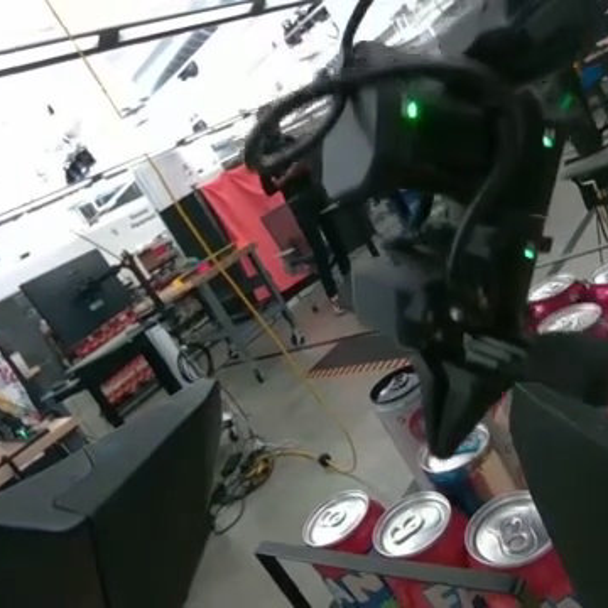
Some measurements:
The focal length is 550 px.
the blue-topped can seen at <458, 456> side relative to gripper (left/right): right
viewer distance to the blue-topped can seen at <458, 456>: 368 mm
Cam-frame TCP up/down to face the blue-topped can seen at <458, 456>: down
